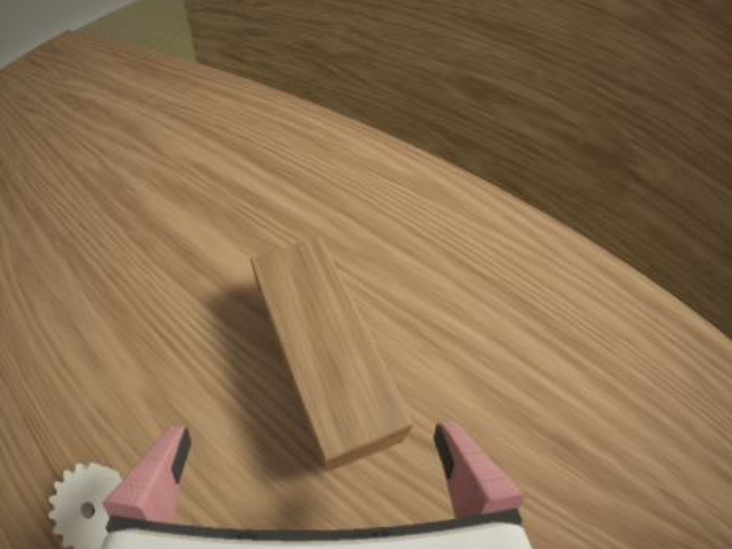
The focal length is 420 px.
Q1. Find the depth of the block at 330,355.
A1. 191mm

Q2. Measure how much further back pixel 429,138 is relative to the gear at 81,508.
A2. 562mm

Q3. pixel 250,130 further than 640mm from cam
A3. no

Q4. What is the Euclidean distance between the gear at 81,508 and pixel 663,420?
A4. 342mm

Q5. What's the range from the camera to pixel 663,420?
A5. 211mm

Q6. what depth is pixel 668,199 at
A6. 495mm

